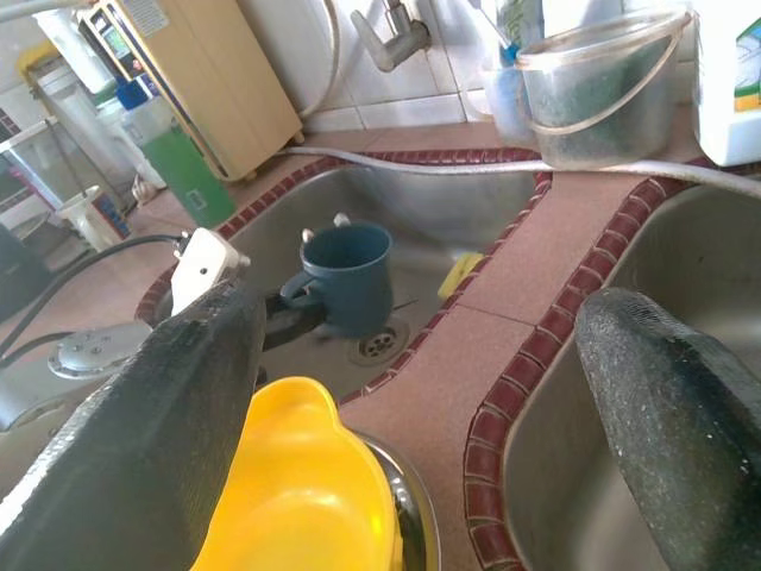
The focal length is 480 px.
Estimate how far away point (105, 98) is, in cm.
86.7
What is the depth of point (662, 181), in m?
0.35
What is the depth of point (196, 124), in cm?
65.9
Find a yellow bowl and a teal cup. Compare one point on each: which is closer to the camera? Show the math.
Yellow bowl: pixel (304, 502), depth ≈ 21.3 cm
Teal cup: pixel (345, 276), depth ≈ 40.2 cm
Compare the depths: 21.3 < 40.2
Answer: yellow bowl
